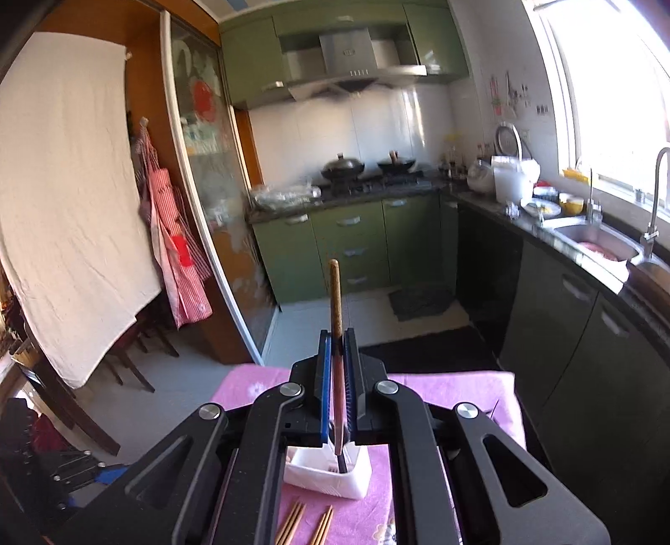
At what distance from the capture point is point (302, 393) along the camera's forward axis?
80mm

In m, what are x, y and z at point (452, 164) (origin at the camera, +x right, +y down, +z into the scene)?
(0.908, -0.856, 1.684)

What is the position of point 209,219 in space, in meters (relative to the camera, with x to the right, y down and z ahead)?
(-0.617, -0.284, 1.168)

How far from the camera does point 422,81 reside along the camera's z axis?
1.52m

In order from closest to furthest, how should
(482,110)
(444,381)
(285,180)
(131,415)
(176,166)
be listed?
(444,381), (176,166), (131,415), (482,110), (285,180)

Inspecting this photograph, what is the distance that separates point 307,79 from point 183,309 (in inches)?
61.12

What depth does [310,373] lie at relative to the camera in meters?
0.09

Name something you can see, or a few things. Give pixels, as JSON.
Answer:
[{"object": "sink counter", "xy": [595, 243]}]

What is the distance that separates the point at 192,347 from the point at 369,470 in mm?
1928

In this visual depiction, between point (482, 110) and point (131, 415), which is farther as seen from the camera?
point (482, 110)

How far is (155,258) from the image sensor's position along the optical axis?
1040mm

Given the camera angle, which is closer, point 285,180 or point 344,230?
point 344,230

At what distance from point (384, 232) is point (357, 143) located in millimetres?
815

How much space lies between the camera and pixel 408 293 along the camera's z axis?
188.5 cm

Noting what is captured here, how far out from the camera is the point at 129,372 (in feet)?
5.10

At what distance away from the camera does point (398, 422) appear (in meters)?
0.06

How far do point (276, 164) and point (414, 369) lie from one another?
5.948 feet

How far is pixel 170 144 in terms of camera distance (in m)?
0.91
